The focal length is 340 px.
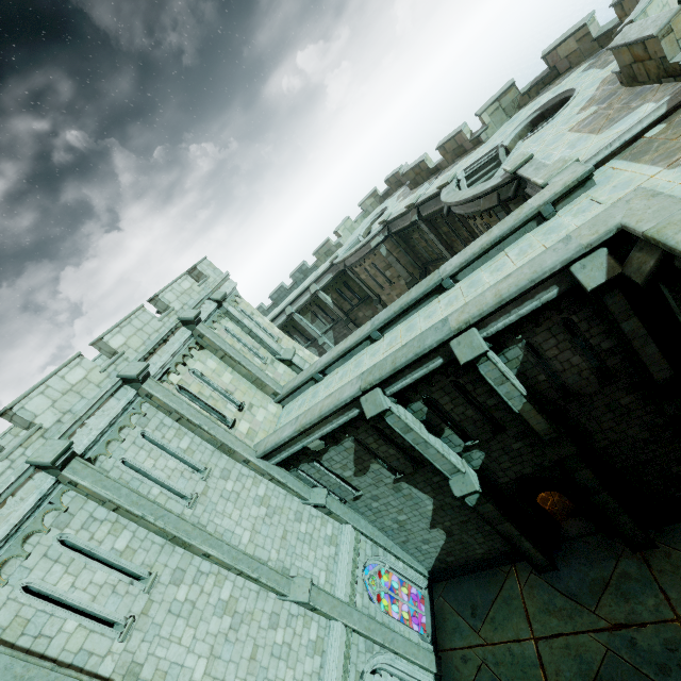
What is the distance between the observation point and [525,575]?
13141 mm

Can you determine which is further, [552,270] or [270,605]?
[270,605]

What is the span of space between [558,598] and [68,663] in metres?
14.4

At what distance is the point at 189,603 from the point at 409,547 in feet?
30.6

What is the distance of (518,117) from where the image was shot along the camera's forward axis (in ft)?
59.9

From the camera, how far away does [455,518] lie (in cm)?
1337

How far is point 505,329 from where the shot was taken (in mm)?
8797

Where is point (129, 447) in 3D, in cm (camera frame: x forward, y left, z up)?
(1021, 633, -321)

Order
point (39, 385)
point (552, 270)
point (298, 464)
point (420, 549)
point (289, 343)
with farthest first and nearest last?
point (289, 343)
point (420, 549)
point (298, 464)
point (39, 385)
point (552, 270)

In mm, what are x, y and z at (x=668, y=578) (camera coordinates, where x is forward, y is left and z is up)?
(10398, -10025, -7263)

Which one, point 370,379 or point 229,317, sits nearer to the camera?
point 370,379

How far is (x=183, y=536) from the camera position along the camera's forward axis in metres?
9.41

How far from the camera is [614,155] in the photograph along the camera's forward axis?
9617 millimetres

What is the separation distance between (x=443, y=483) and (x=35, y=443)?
40.6ft

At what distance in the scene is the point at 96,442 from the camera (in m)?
9.58

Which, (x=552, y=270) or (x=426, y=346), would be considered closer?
(x=552, y=270)

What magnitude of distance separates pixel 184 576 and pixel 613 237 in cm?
1338

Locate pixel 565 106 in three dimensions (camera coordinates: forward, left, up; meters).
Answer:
(14.06, -9.29, 9.65)

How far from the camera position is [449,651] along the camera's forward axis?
522 inches

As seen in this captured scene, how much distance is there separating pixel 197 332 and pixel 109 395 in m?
4.40

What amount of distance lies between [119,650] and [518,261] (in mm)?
13836

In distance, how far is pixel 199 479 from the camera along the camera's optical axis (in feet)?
36.8

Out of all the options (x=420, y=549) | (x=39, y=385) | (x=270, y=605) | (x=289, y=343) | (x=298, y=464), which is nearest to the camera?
(x=39, y=385)
